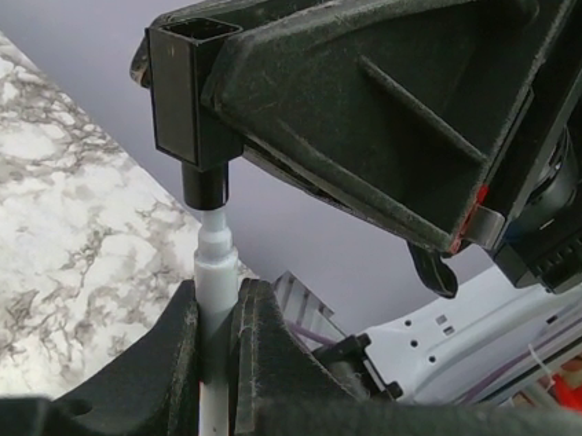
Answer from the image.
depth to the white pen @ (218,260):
116 millimeters
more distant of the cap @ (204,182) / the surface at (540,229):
the surface at (540,229)
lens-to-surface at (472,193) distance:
148 millimeters
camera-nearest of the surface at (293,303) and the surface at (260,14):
the surface at (260,14)
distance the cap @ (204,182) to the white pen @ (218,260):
17 millimeters
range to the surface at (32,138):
617 millimeters
